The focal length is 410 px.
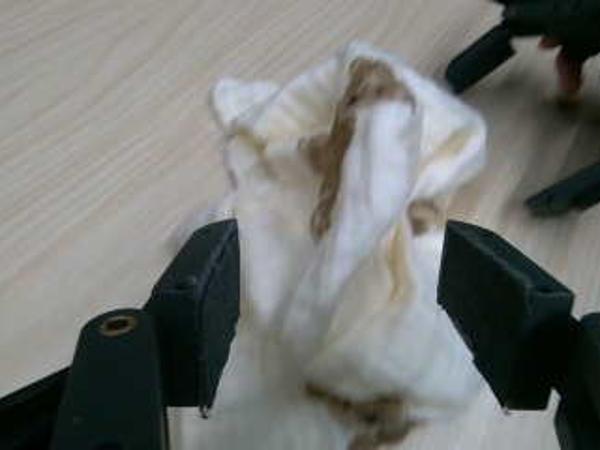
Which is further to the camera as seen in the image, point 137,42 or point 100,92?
point 137,42

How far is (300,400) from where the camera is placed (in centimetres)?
15.0

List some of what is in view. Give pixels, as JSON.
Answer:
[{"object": "cloth", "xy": [349, 169]}]

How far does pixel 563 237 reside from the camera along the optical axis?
20.8 centimetres

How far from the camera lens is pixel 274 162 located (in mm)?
186

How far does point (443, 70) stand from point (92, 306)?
25.0 cm

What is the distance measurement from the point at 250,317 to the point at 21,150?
13.6 centimetres

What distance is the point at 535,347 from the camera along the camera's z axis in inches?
2.74

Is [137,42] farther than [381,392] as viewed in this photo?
Yes

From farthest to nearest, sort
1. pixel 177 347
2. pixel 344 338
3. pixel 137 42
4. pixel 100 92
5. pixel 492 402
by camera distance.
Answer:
1. pixel 137 42
2. pixel 100 92
3. pixel 492 402
4. pixel 344 338
5. pixel 177 347

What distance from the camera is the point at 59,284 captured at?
16.2 cm

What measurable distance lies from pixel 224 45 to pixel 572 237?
228 mm

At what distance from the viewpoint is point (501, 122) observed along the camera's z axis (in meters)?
0.25

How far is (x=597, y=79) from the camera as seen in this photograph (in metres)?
0.29

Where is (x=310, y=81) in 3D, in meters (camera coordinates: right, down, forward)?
(0.005, -0.069, 0.197)

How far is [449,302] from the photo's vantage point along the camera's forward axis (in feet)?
0.31

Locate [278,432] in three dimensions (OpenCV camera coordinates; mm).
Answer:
(-8, 74, 145)

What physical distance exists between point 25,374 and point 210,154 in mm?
120
